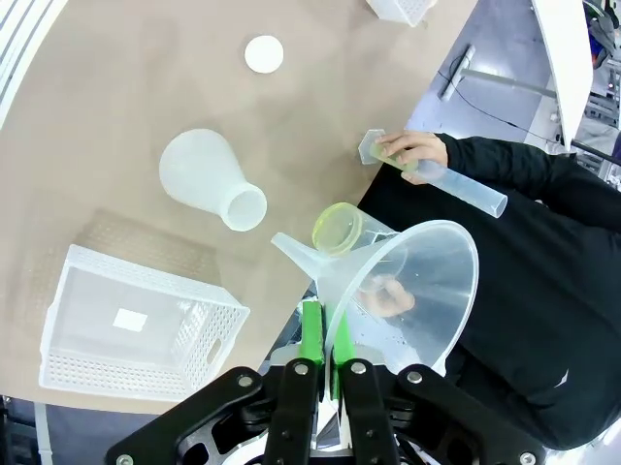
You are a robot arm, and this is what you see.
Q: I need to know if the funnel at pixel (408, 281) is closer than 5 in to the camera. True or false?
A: false
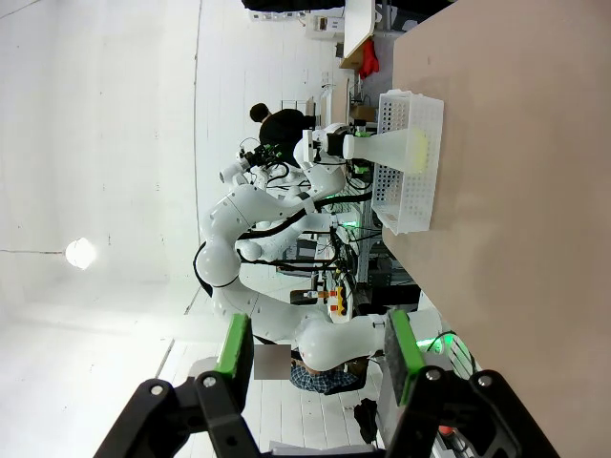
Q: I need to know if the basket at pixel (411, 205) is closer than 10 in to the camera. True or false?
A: false
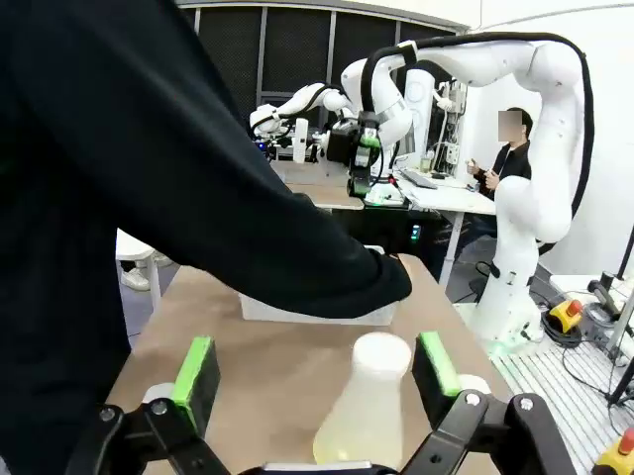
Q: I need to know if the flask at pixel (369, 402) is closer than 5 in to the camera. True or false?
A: false
